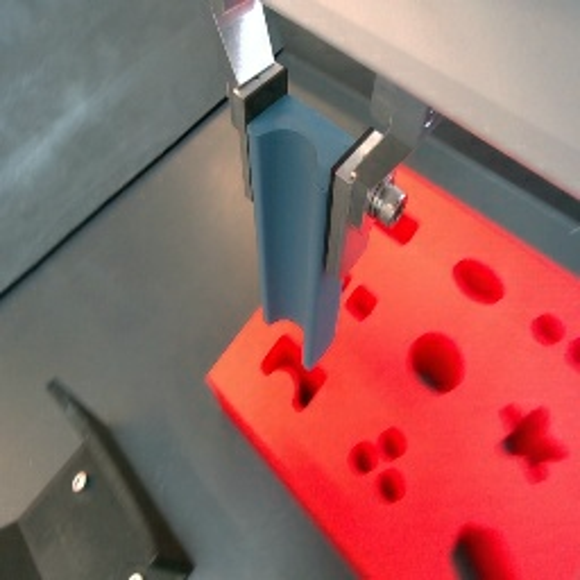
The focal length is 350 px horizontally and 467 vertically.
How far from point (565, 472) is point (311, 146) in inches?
8.77

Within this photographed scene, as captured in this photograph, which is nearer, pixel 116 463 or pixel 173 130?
pixel 116 463

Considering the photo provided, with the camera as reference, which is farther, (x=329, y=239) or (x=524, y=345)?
(x=524, y=345)

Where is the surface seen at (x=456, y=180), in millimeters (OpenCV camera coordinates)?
(191, -91, 388)

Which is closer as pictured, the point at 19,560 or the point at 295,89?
the point at 19,560

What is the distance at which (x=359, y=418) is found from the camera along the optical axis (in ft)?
0.779

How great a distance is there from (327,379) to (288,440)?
42 millimetres

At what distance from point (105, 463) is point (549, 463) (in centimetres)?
28.1

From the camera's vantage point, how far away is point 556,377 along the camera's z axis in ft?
0.788

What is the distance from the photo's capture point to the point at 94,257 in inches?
14.89

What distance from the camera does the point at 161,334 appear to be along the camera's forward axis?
13.08 inches

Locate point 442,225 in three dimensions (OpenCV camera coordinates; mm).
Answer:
(136, -41, 301)

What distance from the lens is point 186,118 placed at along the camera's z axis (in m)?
0.447

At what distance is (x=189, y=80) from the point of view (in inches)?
17.72

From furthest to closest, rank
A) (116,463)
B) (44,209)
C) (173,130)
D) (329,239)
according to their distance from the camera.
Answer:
1. (173,130)
2. (44,209)
3. (116,463)
4. (329,239)

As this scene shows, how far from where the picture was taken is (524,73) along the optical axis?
60 millimetres

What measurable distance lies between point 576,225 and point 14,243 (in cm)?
57.4

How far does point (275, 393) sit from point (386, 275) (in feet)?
0.375

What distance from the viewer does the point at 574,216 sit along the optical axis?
351mm

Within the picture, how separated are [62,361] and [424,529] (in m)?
0.319

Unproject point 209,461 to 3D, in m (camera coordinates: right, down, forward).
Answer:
(-0.059, 0.102, 0.280)

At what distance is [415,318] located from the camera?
266mm

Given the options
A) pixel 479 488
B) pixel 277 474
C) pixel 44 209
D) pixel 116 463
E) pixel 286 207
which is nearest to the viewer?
pixel 286 207
